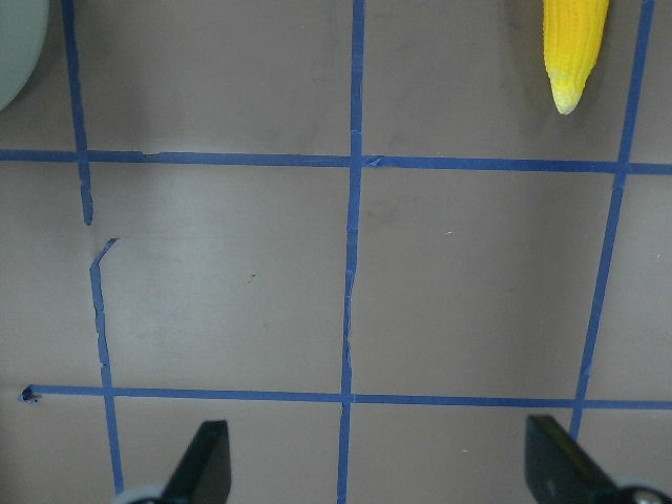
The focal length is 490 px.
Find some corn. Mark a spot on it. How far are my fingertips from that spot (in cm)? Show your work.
Where the fingertips would meet: at (374, 429), depth ≈ 16.0 cm
Corn: at (572, 21), depth ≈ 36.4 cm
Forward = object depth − fingertip depth = 36.4 − 16.0 = 20.4 cm
Right of the fingertips ≈ 16.4 cm
Down from the fingertips ≈ -23.2 cm
Straight-line distance = √(forward² + right² + down²) = √(20.4² + 16.4² + (-23.2)²) = 35.0 cm
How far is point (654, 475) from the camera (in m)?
0.522
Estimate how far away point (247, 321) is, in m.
0.478
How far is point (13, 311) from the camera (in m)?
0.479
